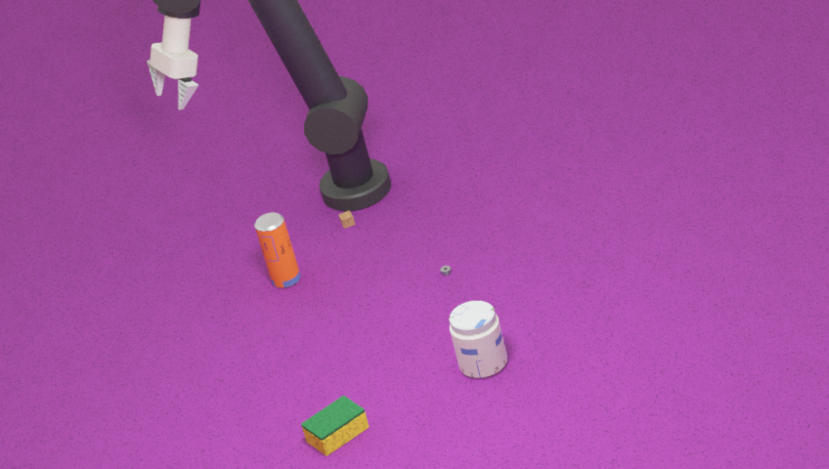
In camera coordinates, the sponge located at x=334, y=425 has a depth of 332 centimeters.
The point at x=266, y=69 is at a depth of 439 centimeters.
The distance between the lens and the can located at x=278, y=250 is 367 centimeters.
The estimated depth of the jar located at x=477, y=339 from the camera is 335 centimeters.
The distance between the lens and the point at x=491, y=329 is 335 centimeters.
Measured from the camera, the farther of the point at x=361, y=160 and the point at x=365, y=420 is the point at x=361, y=160.
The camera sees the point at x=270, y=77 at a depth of 436 centimeters.
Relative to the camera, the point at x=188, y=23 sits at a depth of 380 centimeters.
